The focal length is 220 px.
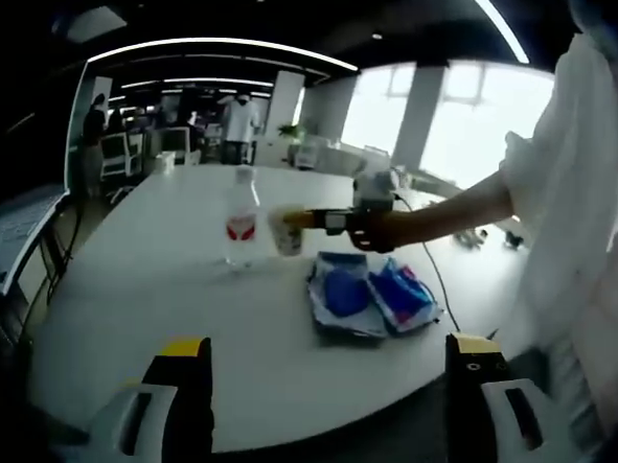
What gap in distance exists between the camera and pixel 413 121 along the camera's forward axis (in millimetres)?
2738

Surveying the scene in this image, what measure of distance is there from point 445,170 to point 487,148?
66.5cm

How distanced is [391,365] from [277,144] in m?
3.35

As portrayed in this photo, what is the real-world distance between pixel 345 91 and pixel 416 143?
2509 millimetres

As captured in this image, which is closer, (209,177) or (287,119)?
(209,177)

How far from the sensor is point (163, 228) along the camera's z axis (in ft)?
1.46

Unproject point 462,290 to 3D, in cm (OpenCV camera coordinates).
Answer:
(38.6, 14.3, 44.8)

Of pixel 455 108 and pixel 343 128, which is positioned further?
pixel 343 128

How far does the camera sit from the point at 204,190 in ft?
2.32

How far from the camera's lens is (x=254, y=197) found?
0.34 meters

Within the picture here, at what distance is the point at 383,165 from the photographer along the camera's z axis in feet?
8.06

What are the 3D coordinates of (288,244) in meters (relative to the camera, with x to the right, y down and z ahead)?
(-0.036, 0.022, 0.385)

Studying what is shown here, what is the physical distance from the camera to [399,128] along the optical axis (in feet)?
9.84

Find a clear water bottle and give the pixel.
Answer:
(242, 218)

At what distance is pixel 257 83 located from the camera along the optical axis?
16.017 feet

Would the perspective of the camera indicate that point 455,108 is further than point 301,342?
Yes

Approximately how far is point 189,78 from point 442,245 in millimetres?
6293

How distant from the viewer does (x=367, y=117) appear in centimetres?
366.7
